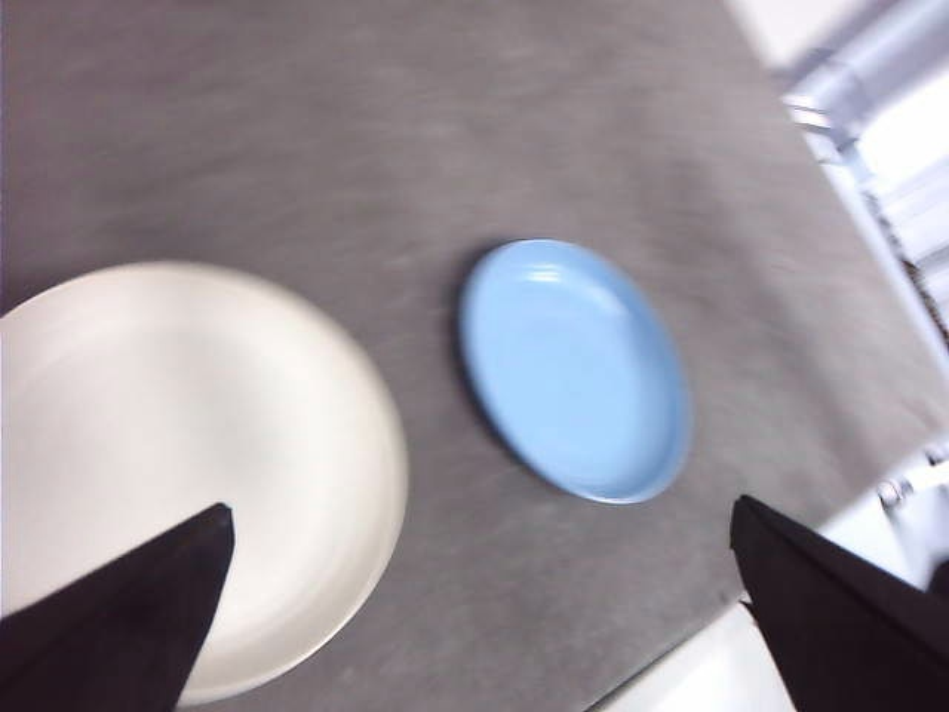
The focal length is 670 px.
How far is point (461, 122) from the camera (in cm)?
54.4
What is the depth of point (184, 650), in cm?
10.6
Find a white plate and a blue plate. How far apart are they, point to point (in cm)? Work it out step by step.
White plate: pixel (177, 460), depth ≈ 32.5 cm
Blue plate: pixel (574, 368), depth ≈ 50.0 cm
Gap across the image ≈ 21.8 cm
Depth gap = 50.0 - 32.5 = 17.5 cm
Straight-line distance = √(gap across the image² + depth gap²) = √(21.8² + 17.5²) = 28.0 cm
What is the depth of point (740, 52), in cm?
93.8
